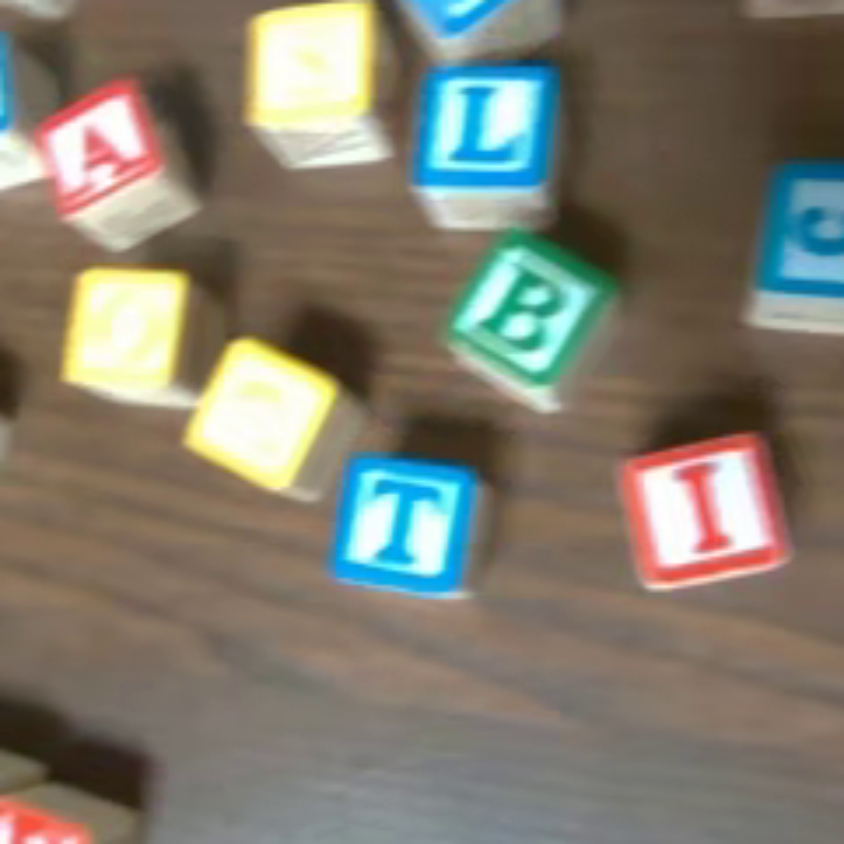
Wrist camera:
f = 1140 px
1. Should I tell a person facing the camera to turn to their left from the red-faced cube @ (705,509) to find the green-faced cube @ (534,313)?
No
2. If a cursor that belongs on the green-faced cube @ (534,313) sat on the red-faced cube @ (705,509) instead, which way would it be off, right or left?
Right
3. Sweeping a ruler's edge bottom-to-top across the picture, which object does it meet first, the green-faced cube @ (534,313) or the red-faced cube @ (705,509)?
The red-faced cube
